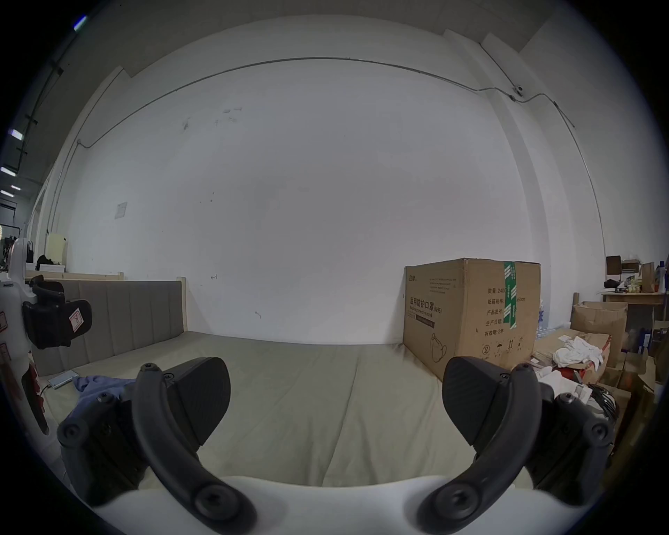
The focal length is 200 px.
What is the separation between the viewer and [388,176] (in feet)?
4.025

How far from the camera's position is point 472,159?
1.253 metres

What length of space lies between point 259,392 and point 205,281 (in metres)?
0.928

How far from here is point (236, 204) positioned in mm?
1198

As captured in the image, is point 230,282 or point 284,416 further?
point 230,282

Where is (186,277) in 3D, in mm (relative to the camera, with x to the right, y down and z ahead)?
(-1060, 66, 1163)

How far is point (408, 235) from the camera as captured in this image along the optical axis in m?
1.212

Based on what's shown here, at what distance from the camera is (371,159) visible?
123.0 cm

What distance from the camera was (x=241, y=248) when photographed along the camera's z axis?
118.5 cm

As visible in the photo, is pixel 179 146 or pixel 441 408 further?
pixel 179 146

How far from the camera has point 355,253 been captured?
3.937 feet

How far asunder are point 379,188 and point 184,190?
149.0 centimetres

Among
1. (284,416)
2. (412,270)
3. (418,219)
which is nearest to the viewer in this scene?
(284,416)

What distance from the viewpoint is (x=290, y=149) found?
122.4 cm

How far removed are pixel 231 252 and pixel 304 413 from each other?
41.76 inches

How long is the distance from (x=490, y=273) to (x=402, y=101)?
1621mm

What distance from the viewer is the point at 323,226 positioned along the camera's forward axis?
1.203m

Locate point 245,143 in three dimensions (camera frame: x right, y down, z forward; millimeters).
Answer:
(-685, -955, 1223)

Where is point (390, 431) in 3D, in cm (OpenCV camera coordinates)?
(14.9, 43.1, 39.3)

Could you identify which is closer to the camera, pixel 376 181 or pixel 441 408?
pixel 441 408

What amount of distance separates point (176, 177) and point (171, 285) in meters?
0.927

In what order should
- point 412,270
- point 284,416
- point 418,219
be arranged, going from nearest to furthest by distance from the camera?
1. point 284,416
2. point 412,270
3. point 418,219

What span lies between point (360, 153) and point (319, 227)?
0.621m
